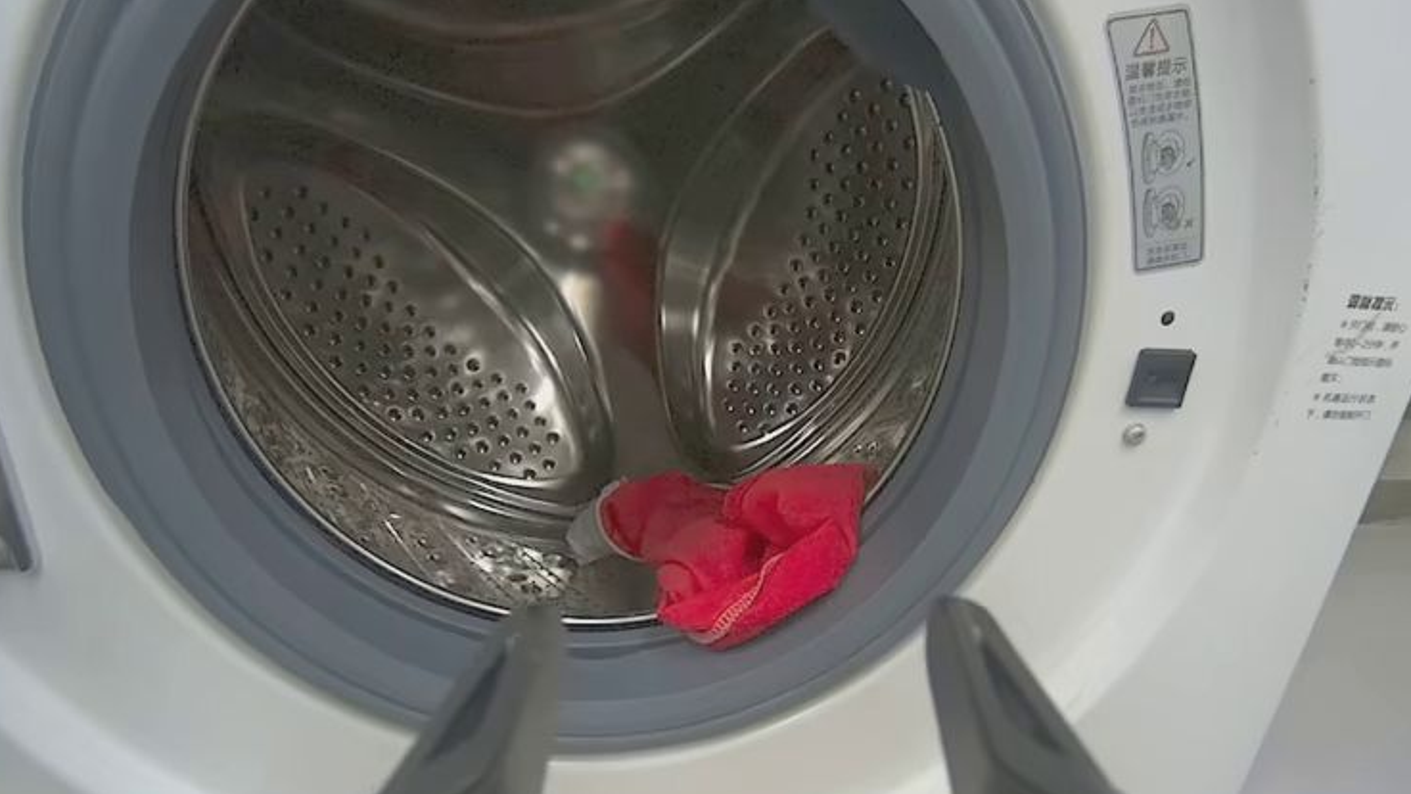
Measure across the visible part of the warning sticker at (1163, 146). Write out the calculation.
True span ≈ 8.0 cm
Endpoints: (1147, 13), (1178, 266)
Span in the image = sqrt((1178 - 1147)^2 + (266 - 13)^2) = 255 px
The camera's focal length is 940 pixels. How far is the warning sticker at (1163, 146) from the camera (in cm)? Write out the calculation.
Distance = focal length * true span / span in the image = 940 * 8.0 / 255 = 29.5 cm
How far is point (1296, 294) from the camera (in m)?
0.307
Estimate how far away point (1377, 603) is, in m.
1.120
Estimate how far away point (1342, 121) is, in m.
0.280
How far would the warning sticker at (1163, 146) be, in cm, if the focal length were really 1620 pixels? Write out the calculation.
Distance = focal length * true span / span in the image = 1620 * 8.0 / 255 = 50.8 cm
